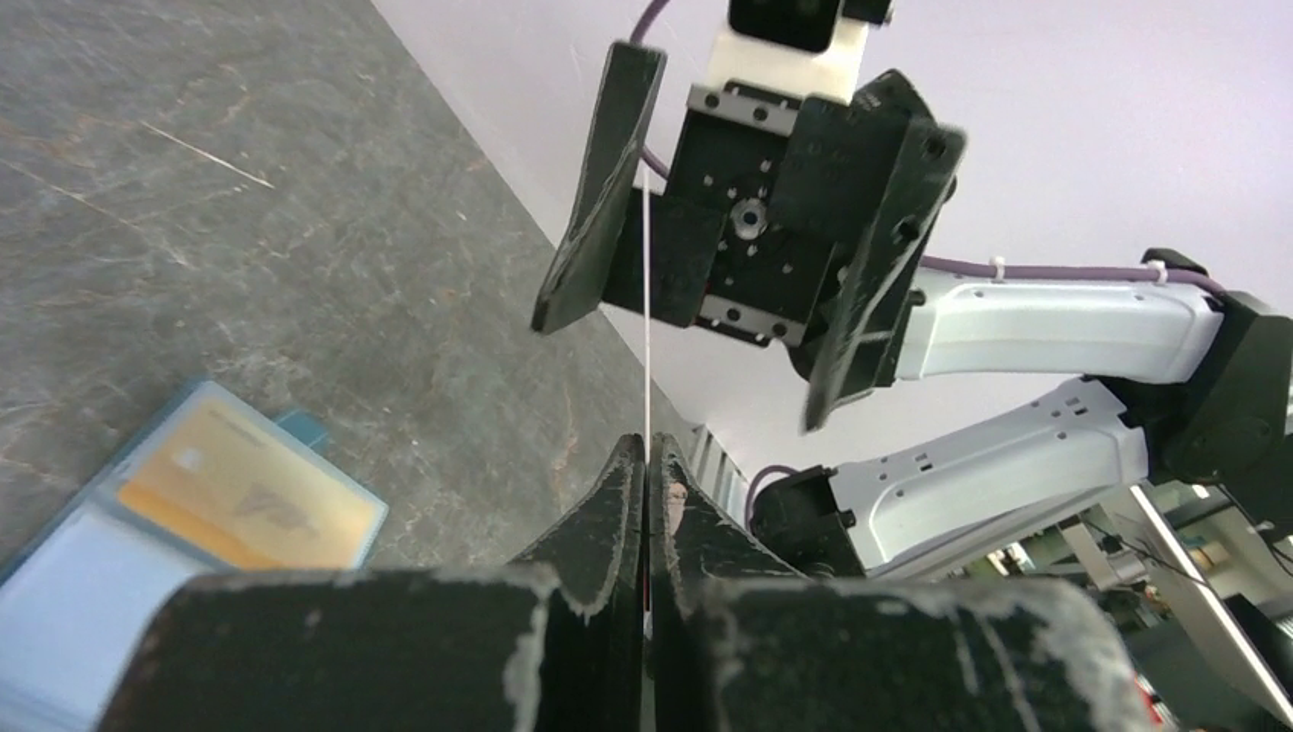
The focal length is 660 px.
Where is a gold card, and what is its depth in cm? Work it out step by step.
Location: (221, 487)
Opposite edges: (218, 557), (290, 447)
Size in pixels = √((290 − 218)² + (557 − 447)²) = 131 px
True size ≈ 5.3 cm
Depth = focal length × true size / size in pixels = 660 × 5.3 / 131 = 26.7 cm
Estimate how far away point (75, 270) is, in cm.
26.7
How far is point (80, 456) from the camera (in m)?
0.232
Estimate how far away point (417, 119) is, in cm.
61.7
